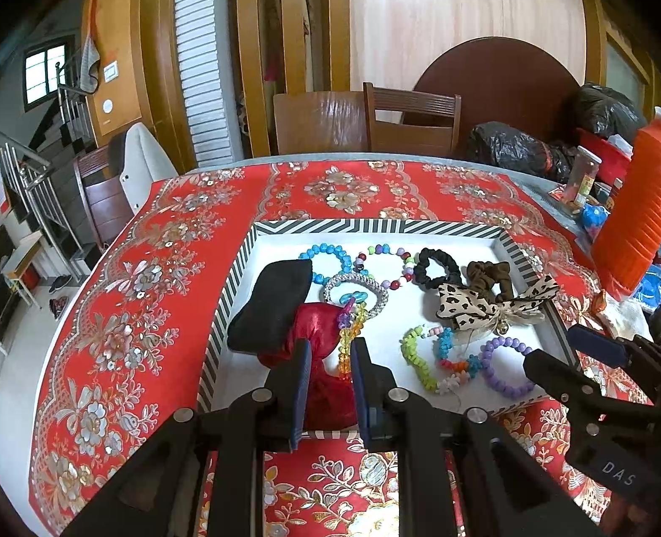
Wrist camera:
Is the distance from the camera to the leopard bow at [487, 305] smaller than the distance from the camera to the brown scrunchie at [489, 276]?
yes
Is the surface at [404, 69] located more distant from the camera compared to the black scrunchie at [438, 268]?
yes
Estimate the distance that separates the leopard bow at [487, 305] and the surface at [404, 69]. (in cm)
about 112.9 cm
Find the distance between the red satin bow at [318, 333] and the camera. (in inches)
about 7.9 in
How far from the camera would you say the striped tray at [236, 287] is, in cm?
about 24.4 cm
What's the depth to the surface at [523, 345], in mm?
about 197 mm
